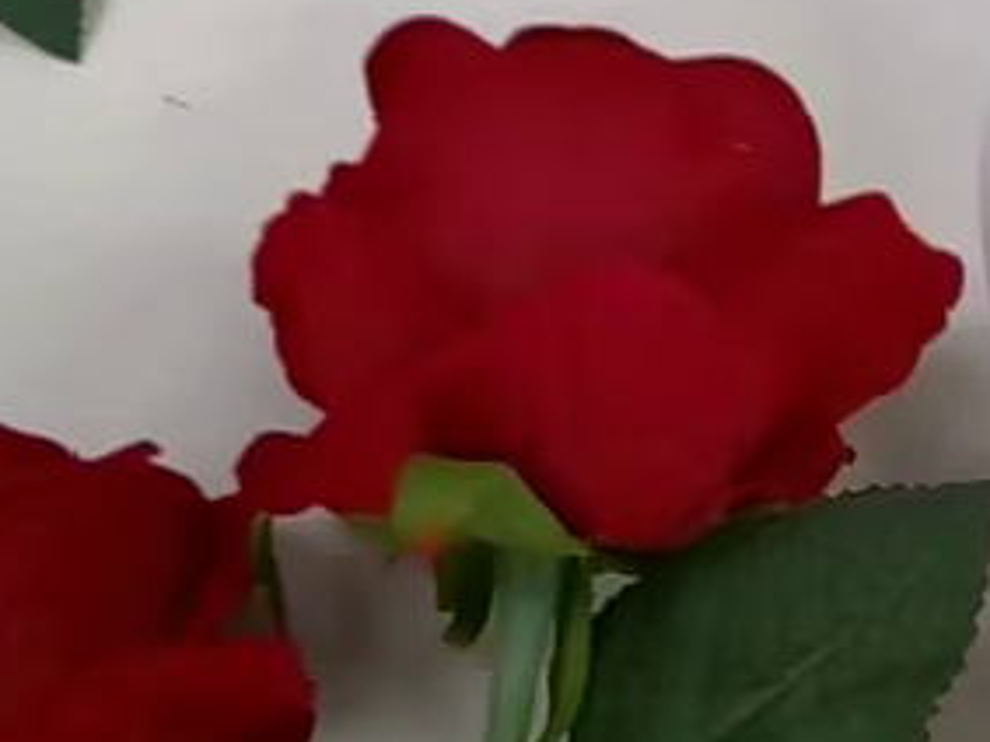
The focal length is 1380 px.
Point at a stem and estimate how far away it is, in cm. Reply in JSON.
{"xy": [526, 596], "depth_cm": 17.1}
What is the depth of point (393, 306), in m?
0.156
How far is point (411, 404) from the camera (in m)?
0.151
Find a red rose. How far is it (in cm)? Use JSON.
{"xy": [648, 302], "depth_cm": 14.7}
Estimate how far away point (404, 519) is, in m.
0.149
